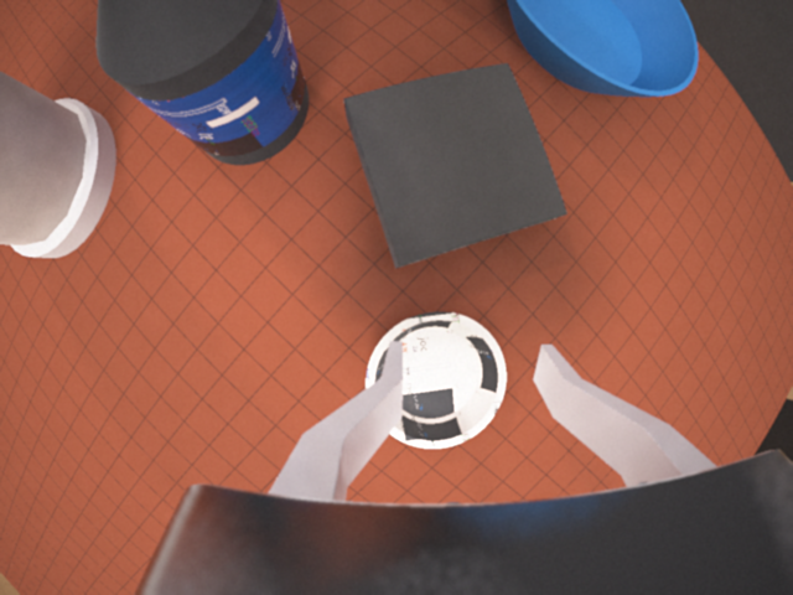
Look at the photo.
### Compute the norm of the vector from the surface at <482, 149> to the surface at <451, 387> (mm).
105 mm.

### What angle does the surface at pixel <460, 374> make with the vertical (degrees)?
90°.

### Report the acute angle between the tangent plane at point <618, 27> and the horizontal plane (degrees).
0°.

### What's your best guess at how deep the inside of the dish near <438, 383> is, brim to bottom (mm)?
14 mm.

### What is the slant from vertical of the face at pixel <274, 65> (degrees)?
0°.

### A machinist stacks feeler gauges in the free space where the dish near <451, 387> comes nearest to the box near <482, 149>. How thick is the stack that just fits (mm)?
21 mm.

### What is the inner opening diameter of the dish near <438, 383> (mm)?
52 mm.

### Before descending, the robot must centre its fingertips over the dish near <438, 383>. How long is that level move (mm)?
16 mm.

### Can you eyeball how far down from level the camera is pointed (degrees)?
86°.

